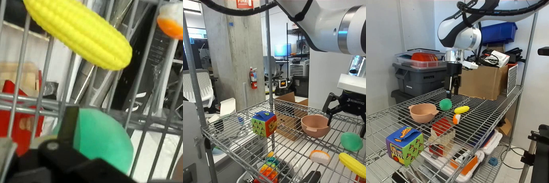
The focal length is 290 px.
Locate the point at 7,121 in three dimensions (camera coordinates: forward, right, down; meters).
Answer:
(0.417, -0.117, 0.042)

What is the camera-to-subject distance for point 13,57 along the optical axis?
2.195ft

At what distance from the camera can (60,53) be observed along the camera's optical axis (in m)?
0.67

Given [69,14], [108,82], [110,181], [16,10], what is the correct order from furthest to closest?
[108,82], [16,10], [69,14], [110,181]

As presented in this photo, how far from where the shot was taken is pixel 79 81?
829 millimetres

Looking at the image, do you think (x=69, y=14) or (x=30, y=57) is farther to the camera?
(x=30, y=57)

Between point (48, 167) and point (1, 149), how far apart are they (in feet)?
0.06

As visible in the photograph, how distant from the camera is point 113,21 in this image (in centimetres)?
78.5

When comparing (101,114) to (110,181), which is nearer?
(110,181)

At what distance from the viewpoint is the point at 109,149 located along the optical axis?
207 mm

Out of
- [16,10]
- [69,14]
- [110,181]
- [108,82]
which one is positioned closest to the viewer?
[110,181]

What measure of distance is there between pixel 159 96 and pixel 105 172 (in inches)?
27.86

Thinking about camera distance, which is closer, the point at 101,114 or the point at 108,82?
the point at 101,114

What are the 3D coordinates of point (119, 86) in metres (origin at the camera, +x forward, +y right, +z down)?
(0.845, 0.082, -0.014)

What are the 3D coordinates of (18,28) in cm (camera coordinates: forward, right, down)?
(61.0, -15.0, -12.9)

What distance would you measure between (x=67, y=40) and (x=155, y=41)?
57.4 centimetres

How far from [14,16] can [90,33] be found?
1.402 feet

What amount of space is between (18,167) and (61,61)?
0.58 m

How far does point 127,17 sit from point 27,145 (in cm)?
47.9

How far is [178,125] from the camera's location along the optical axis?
297 millimetres

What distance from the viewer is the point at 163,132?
0.928 feet

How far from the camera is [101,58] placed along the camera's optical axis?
22.0 cm

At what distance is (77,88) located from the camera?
0.84 metres
